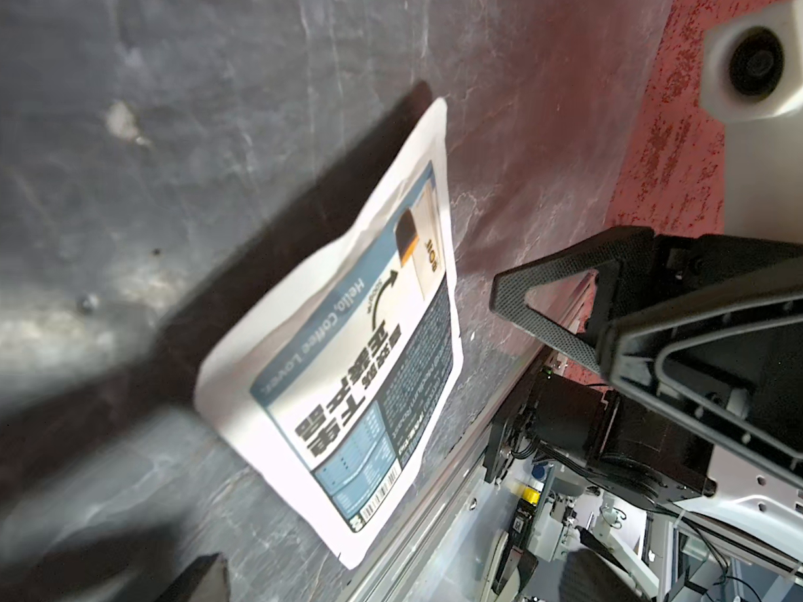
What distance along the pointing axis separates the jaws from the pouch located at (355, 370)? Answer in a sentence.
The approach-axis offset between the TCP and the pouch located at (355, 370) is 0.038 metres.
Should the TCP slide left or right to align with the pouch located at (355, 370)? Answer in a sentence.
To reach the pouch located at (355, 370), the hand has to go left.
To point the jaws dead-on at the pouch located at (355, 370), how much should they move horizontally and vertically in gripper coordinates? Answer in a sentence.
The alignment correction needed for the pouch located at (355, 370) in the gripper's own frame is 0.011 metres to the left and 0.024 metres up.
